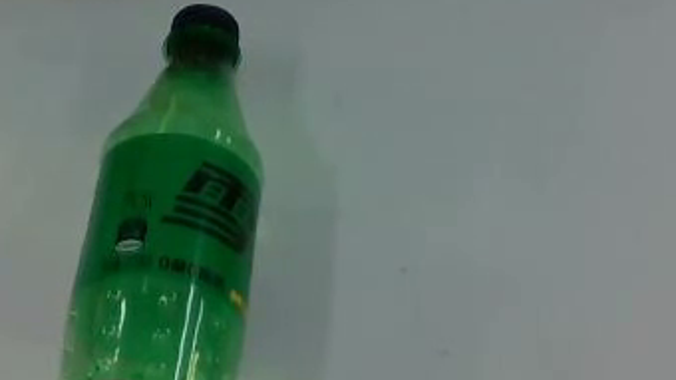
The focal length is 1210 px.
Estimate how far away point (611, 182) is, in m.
0.486
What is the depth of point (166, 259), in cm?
39.4
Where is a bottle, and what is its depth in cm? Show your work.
Position in the image: (156, 323)
Endpoints: (76, 280), (246, 298)
Size in pixels = sqrt((246 - 76)**2 + (298 - 280)**2) = 171 px
Real size ~ 5.7 cm
Distance from the camera = focal length * real size / size in pixels = 1210 * 5.7 / 171 = 40.3 cm
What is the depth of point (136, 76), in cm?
52.6
